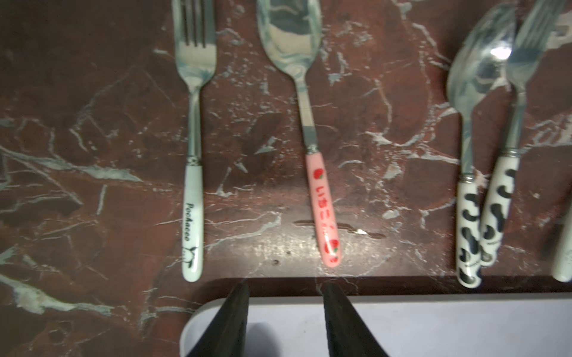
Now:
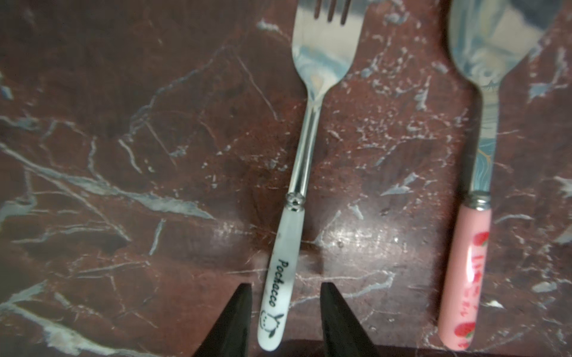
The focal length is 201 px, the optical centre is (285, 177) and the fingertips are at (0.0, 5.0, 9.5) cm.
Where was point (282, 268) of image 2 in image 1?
[189, 209]
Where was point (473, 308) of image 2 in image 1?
[330, 228]
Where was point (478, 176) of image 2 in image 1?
[308, 133]
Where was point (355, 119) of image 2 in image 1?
[226, 103]
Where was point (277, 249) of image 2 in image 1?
[185, 196]
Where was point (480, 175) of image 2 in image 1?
[308, 132]
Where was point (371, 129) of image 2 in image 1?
[238, 109]
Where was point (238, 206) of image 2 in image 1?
[158, 170]
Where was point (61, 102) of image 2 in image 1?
[29, 106]
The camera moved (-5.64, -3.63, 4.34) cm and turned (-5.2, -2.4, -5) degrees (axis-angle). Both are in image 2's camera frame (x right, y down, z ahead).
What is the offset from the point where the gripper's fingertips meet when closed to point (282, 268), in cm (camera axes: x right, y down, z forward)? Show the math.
In image 1: (189, 209)
Lens distortion: small
Corrected for the turn = (189, 209) rotated by (5.2, 2.4, 5) degrees = (198, 182)
Disparity in y = 182 - 268 = -86 px
Pixels from centre = 182 - 177 = 5 px
Depth = (focal length * move down - pixels from centre * move ahead) / disparity = (201 * (-3.63) - 5 * 4.34) / (-86) = (-729.63 - 21.7) / (-86) = -751.33 / (-86) = 8.7 cm
Right of the camera: about -0.1 cm
Down from the camera: about 3.7 cm
Offset = (right, down, depth) - fingertips = (-0.1, 3.7, 8.7) - (0.0, 5.0, 9.5) = (-0.1, -1.3, -0.8) cm
Between the fingers? maybe
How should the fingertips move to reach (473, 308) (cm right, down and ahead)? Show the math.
In image 1: (330, 228)
Lens distortion: small
Corrected for the turn = (330, 228) rotated by (5.2, 2.4, 5) degrees = (334, 213)
Disparity in x = 334 - 473 = -139 px
Pixels from centre = 334 - 285 = 49 px
Depth = (focal length * move right - pixels from centre * move ahead) / disparity = (201 * (-5.64) - 49 * 4.34) / (-139) = (-1133.64 - 212.66) / (-139) = -1346.3 / (-139) = 9.7 cm
Right of the camera: about 9.2 cm
Down from the camera: about 6.0 cm
Offset = (right, down, depth) - fingertips = (9.2, 6.0, 9.7) - (0.0, 5.0, 9.5) = (9.2, 1.0, 0.2) cm
Between the fingers? no
